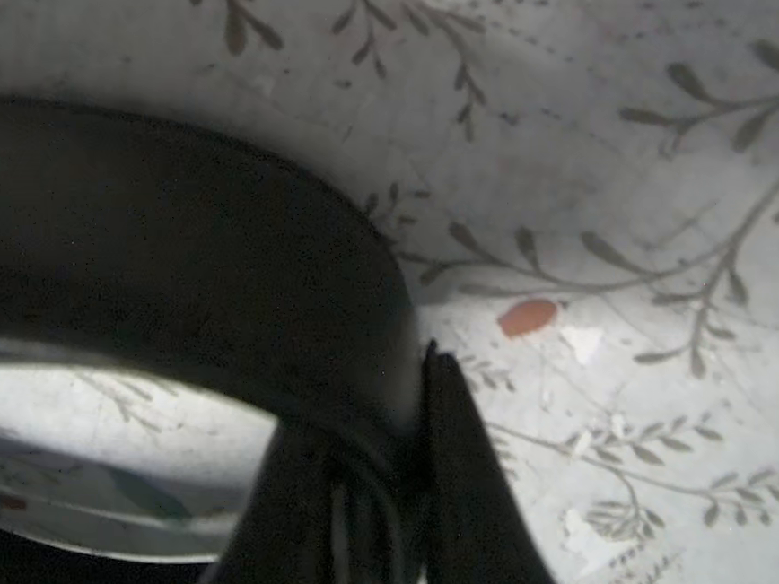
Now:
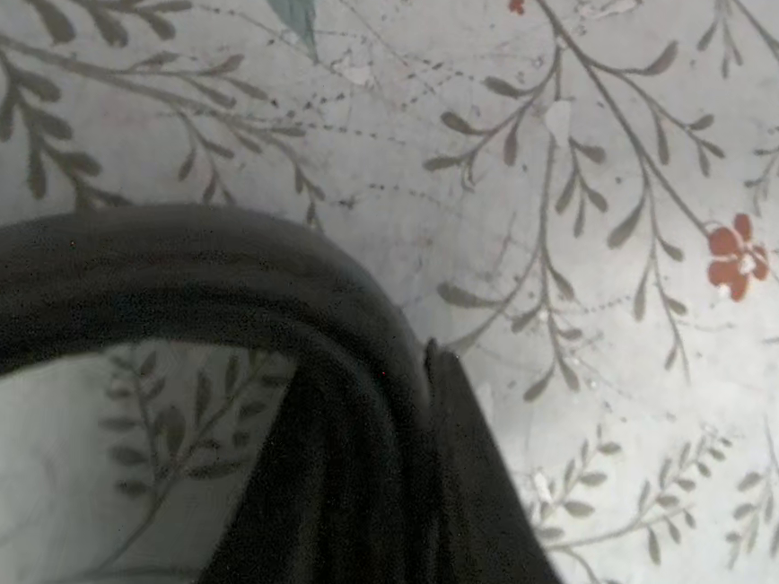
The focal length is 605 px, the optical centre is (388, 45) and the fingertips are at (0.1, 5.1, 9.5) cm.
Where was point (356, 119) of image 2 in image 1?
[553, 34]
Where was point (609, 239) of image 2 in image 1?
out of view
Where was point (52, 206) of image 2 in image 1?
[205, 16]
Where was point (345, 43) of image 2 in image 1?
out of view
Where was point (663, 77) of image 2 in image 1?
out of view
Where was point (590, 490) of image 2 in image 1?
[667, 450]
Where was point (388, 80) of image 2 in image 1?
[614, 1]
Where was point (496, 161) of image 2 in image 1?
[721, 139]
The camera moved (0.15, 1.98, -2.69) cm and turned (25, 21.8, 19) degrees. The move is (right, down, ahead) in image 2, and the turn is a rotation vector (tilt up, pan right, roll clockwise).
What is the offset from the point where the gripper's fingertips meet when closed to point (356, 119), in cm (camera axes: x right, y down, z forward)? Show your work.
In image 1: (553, 34)
Lens distortion: small
Without the rotation = (553, 34) rotated by (-25, -21.8, -19) degrees = (356, 289)
Disparity in y = 289 - 119 = 170 px
Pixels from centre = 289 - 45 = 244 px
Depth = (focal length * move down - pixels from centre * move ahead) / disparity = (605 * 1.98 - 244 * (-2.69)) / 170 = (1197.9 - (-656.36)) / 170 = 1854.26 / 170 = 10.9 cm
Right of the camera = (x - centre x) * depth / focal length = (356 - 388) * 10.9 / 605 = -0.6 cm
Down from the camera = (y - centre y) * depth / focal length = (119 - 45) * 10.9 / 605 = 1.3 cm
From the fingertips = (right, down, depth) - fingertips = (-0.6, 1.3, 10.9) - (0.1, 5.1, 9.5) = (-0.7, -3.8, 1.4) cm
Between the fingers? no
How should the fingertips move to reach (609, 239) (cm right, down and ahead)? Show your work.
In image 1: out of view, so can't triangulate
Estimated depth ~ 12.5 cm
Right of the camera ~ 4.6 cm
Down from the camera ~ 3.8 cm
From the fingertips = (right, down, depth) - fingertips = (4.6, 3.8, 12.5) - (0.1, 5.1, 9.5) = (4.5, -1.3, 3.0) cm
Between the fingers? no
